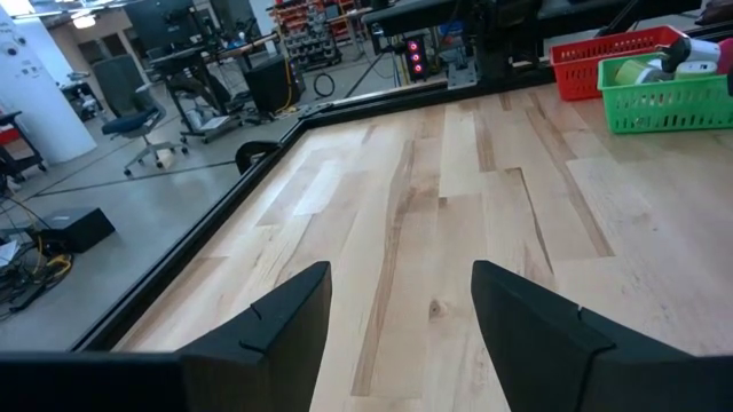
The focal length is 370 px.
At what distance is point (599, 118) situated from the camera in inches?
17.68

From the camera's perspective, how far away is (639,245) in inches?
10.31

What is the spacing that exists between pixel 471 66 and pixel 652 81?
0.354m

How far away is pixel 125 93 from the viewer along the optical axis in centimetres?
348.2

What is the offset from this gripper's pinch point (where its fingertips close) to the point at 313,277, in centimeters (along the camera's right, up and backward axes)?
(-2.4, 0.2, 1.8)

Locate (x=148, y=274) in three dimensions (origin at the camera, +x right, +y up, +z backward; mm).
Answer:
(-230, -67, -383)

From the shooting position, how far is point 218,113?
435.6cm

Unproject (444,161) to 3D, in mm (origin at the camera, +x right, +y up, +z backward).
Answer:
(92, 59, -456)

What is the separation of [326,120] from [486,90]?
29.6 cm

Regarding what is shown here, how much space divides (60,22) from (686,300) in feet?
19.240

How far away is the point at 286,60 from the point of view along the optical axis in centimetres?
407.2

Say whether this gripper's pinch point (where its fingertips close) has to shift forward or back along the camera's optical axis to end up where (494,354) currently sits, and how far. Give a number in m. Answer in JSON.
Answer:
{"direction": "back", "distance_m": 0.018}

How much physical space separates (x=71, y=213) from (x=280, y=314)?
3.557 metres

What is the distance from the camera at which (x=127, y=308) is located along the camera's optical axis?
1.122 ft

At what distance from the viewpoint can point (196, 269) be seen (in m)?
0.394

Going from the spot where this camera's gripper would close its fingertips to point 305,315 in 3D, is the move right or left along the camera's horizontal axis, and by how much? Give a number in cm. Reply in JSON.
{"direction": "left", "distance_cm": 2.4}

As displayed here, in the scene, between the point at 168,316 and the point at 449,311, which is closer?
the point at 449,311

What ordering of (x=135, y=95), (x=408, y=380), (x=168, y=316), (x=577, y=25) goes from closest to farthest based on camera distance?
(x=408, y=380)
(x=168, y=316)
(x=577, y=25)
(x=135, y=95)

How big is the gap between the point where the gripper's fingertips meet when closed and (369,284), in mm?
198

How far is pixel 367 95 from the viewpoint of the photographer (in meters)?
0.743

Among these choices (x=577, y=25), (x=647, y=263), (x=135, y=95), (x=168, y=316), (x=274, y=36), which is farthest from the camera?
(x=274, y=36)

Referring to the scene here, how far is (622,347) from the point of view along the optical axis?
0.058 m

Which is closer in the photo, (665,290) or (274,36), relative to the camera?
(665,290)

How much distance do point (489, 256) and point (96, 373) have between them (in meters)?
0.286

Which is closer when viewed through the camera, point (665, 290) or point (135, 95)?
point (665, 290)

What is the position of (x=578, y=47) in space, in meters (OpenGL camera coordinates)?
(0.310, 0.241, -0.545)

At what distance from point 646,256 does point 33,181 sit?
6.483m
